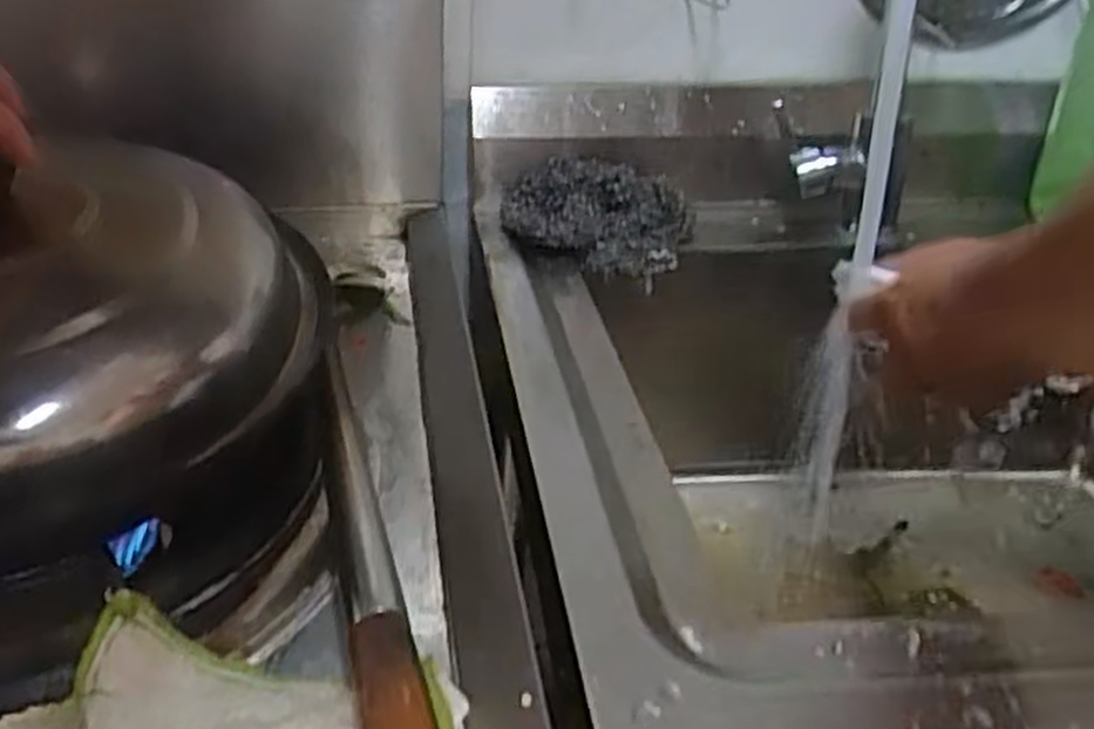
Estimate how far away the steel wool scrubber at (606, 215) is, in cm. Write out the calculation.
Endpoints: (508, 183), (685, 245)
True size ≈ 15.7 cm
Size in the image = √((685 - 508)² + (245 - 183)²) = 188 px
Focal length ≈ 940 px
Distance = focal length · true size / size in the image = 940 · 15.7 / 188 = 78.5 cm
